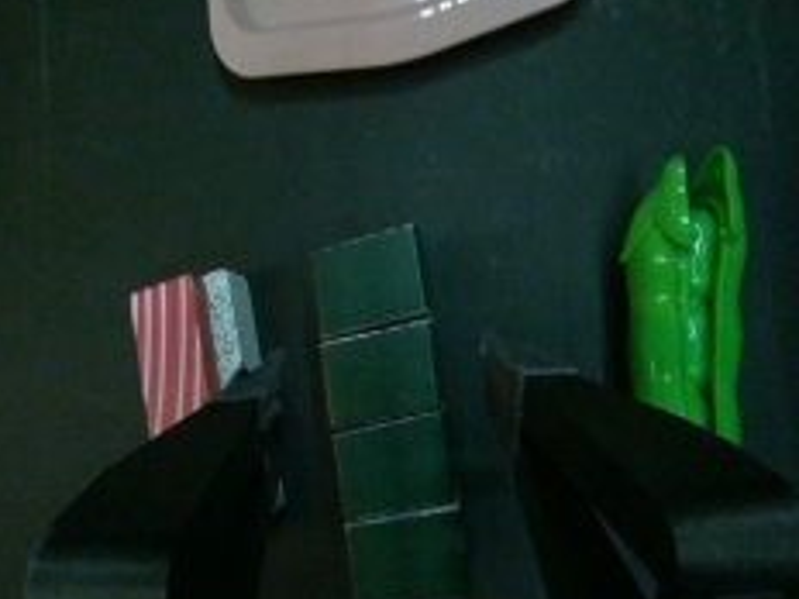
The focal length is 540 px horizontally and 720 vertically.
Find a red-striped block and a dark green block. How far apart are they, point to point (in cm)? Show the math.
Red-striped block: pixel (180, 376), depth ≈ 19.7 cm
Dark green block: pixel (373, 280), depth ≈ 18.5 cm
Offset in the image plane ≈ 7.5 cm
Depth offset = 19.7 − 18.5 = 1.2 cm
Straight-line distance = √(offset in the image plane² + depth offset²) = √(7.5² + 1.2²) = 7.6 cm
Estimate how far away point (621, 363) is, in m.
0.200
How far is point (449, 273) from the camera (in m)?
0.214
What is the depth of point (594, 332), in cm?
20.3
